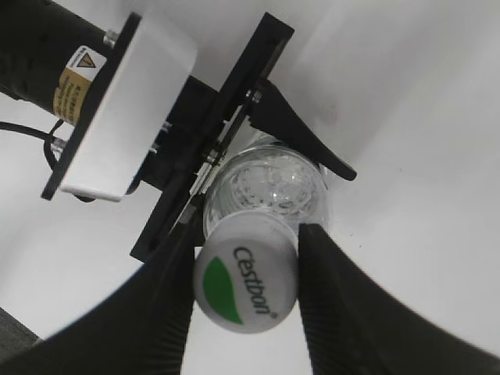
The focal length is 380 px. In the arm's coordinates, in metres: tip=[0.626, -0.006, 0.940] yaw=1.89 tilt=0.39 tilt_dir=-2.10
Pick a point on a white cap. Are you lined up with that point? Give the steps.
White cap: pixel (246, 283)
Spot straight below the gripper: (248, 253)
Offset right in the picture ~ 0.010 m
Offset up in the picture ~ 0.011 m (measured in the arm's xy plane; from this camera angle, the point appears below the landing spot)
Picture right, in the arm's axes = (cos(yaw), sin(yaw)) = (cos(1.89), sin(1.89)) = (-0.314, 0.949)
Picture up, in the arm's axes = (-sin(yaw), cos(yaw)) = (-0.949, -0.314)
Move = offset right * picture right + offset up * picture up = 0.010 * (-0.314, 0.949) + 0.011 * (-0.949, -0.314) = (-0.014, 0.006) m
Goal = tip + move = (0.626, -0.006) + (-0.014, 0.006) = (0.612, 0.000) m
Length of the move = sqrt((-0.014)**2 + 0.006**2) = 0.015 m
Lined up (within 0.02 m)? 0.015 < 0.02, so yes
